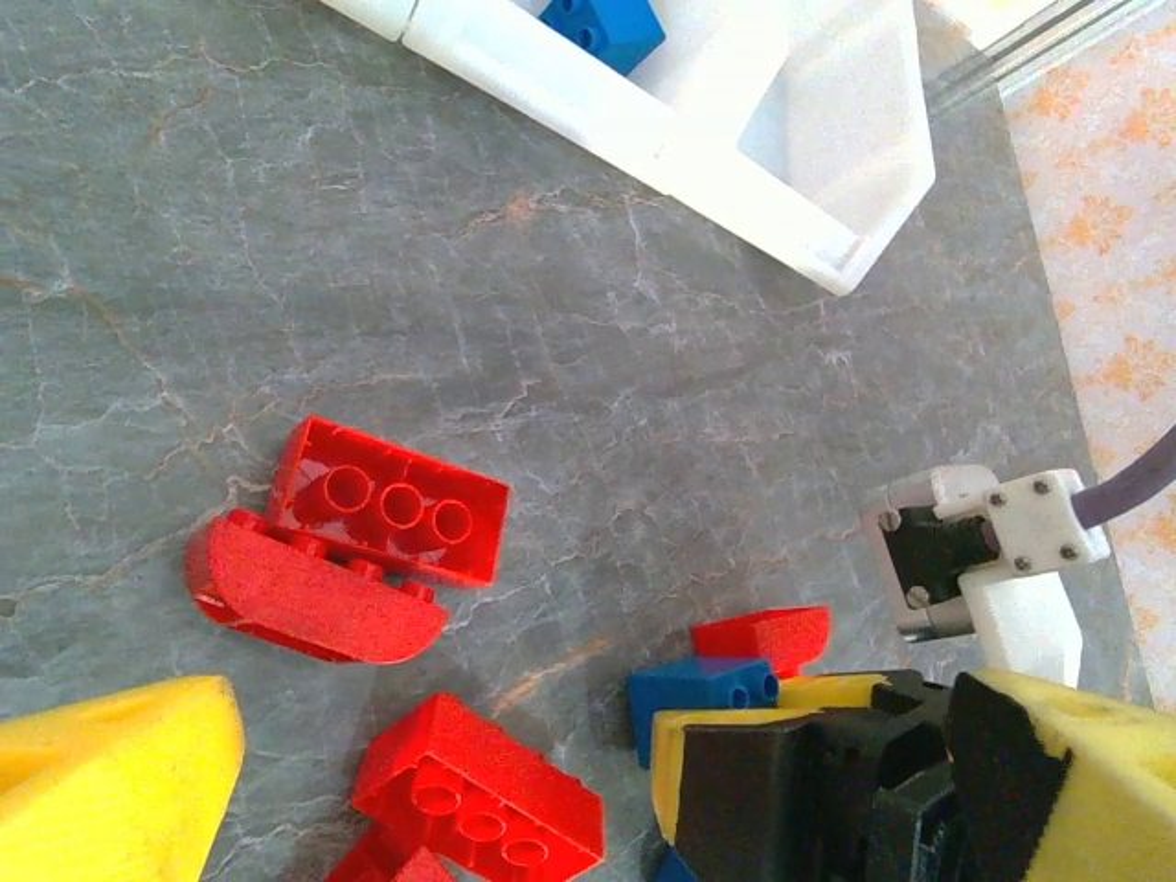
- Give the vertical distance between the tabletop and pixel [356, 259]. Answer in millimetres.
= 0
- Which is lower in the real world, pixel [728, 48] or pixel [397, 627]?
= pixel [397, 627]
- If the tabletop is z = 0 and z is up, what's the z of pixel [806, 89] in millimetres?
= 18
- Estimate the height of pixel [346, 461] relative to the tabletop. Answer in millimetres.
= 17
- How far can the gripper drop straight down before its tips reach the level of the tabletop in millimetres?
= 132
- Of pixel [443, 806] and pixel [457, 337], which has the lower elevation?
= pixel [457, 337]
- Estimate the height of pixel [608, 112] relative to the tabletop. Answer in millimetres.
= 38
